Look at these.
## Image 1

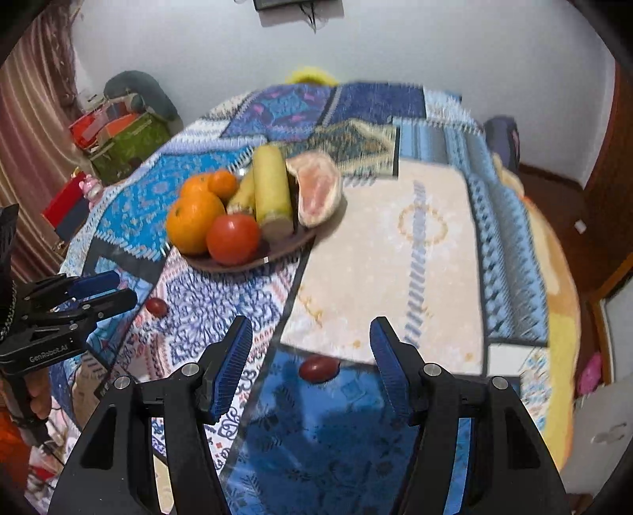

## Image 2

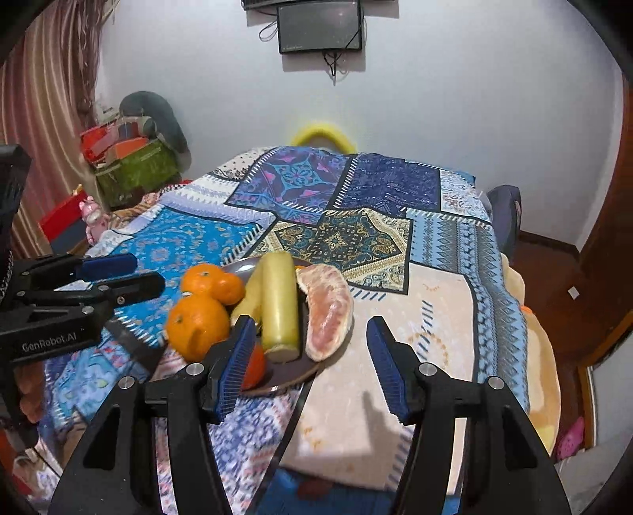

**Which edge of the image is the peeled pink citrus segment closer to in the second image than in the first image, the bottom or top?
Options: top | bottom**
bottom

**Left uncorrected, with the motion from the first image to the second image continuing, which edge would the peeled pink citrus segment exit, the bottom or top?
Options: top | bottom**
bottom

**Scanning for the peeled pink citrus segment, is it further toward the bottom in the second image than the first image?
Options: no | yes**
yes

